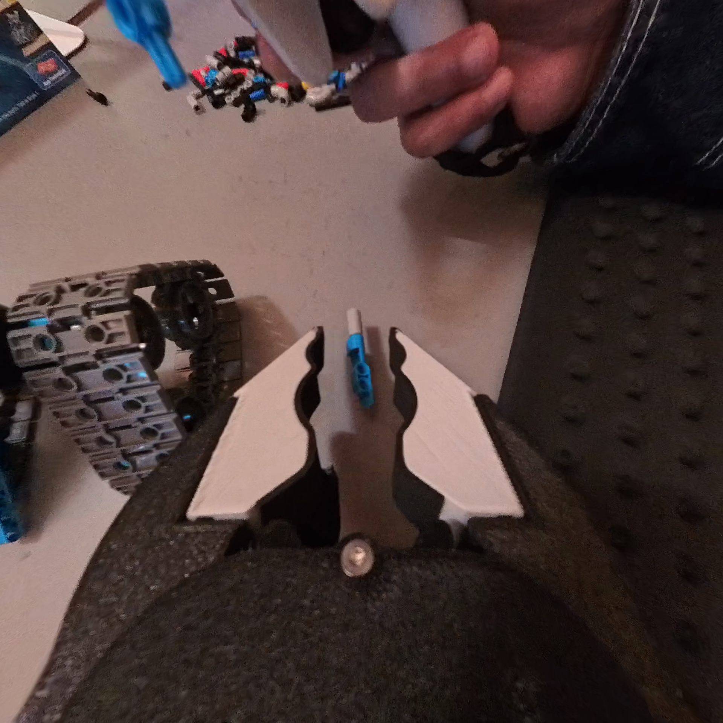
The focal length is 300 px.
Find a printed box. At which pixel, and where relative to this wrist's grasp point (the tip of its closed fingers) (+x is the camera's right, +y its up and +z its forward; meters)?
[23,90], offset (-0.294, 0.221, 0.111)

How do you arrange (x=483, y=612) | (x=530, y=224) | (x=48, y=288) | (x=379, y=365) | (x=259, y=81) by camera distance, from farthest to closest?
1. (x=259, y=81)
2. (x=530, y=224)
3. (x=379, y=365)
4. (x=48, y=288)
5. (x=483, y=612)

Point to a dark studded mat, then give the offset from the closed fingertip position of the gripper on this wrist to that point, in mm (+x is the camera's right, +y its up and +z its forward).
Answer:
(626,391), offset (120, -28, -15)

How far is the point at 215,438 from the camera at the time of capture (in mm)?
79

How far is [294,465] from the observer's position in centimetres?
7.2

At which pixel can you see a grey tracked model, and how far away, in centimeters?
(98, 363), 9.8 centimeters

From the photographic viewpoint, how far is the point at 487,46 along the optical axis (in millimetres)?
110

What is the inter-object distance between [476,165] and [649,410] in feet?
0.47

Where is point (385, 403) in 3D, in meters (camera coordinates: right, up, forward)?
(0.013, -0.022, 0.162)

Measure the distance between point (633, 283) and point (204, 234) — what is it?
0.26 meters

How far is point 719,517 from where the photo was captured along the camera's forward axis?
0.390ft

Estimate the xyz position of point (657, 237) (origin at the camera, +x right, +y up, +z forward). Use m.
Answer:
(0.162, 0.068, 0.166)

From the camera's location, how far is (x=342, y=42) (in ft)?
0.38

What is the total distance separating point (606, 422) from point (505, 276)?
9.7 cm

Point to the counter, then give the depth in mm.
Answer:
(273,203), 218 mm

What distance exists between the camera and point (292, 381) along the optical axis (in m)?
0.10

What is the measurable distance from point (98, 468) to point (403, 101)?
7.45 inches

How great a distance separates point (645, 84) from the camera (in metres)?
0.13

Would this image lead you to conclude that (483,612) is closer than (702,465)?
Yes

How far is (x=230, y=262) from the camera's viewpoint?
0.20 meters

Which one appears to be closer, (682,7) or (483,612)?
(483,612)
